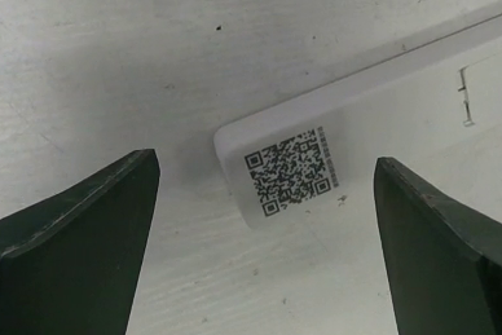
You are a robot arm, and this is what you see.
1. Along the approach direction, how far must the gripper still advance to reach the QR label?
approx. 1.2 centimetres
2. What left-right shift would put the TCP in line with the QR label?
0.9 centimetres to the right
